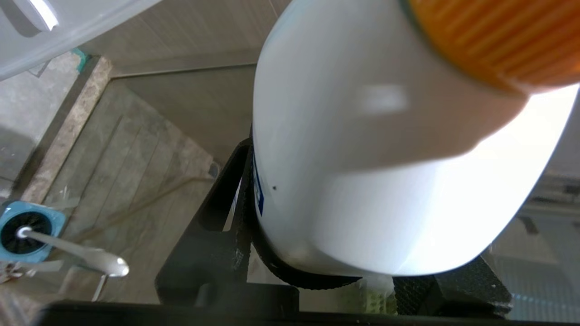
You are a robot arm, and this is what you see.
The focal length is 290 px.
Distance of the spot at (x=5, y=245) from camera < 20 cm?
no

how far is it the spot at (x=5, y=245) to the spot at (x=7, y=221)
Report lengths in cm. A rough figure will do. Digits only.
4

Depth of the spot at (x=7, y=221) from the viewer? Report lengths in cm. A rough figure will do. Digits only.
47

